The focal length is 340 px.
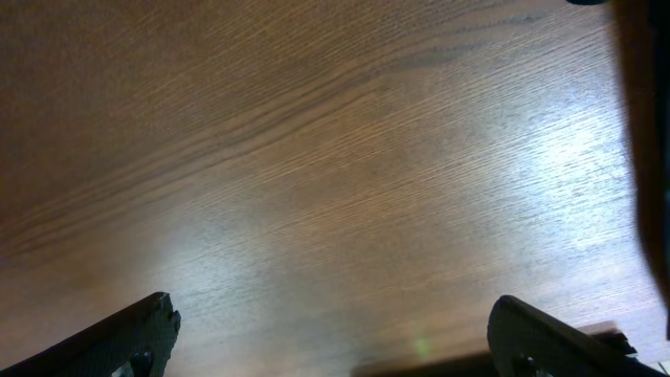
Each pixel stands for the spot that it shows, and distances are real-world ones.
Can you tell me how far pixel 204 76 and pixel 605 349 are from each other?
24.3cm

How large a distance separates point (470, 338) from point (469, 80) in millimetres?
266

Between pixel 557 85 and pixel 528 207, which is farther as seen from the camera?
pixel 528 207

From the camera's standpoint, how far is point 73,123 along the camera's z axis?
25.7 centimetres

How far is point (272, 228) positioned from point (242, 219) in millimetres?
27

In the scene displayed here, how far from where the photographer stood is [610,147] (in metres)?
0.236

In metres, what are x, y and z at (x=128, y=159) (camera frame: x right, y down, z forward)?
(-0.162, -0.022, 0.269)

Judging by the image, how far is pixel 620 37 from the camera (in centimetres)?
20.2

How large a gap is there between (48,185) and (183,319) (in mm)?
184

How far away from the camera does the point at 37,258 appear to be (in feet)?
1.098

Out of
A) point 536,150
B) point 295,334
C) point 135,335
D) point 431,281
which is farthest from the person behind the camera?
point 295,334

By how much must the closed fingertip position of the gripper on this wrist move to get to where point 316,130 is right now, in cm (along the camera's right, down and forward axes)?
(-1.1, -7.6, 15.1)

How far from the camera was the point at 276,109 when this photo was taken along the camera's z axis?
0.240m

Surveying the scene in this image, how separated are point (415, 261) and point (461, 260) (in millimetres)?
40

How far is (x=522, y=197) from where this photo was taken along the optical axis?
261 millimetres

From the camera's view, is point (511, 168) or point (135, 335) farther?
point (511, 168)

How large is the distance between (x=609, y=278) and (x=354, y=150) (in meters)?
0.255

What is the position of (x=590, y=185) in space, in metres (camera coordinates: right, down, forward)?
(0.194, -0.001, 0.251)

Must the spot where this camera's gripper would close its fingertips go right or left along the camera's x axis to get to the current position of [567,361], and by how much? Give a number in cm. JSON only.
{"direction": "right", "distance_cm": 4.6}

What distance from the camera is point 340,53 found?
218 mm

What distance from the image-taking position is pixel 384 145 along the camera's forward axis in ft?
0.812

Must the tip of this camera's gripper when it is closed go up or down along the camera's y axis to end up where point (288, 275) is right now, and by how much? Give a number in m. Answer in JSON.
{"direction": "down", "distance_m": 0.049}

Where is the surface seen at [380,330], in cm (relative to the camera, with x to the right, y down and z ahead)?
(5.0, 14.8, 35.2)

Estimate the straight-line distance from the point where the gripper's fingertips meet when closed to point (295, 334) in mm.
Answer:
300

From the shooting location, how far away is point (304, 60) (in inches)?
8.73

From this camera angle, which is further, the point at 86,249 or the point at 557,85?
the point at 86,249

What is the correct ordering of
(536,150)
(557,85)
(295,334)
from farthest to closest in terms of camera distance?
1. (295,334)
2. (536,150)
3. (557,85)
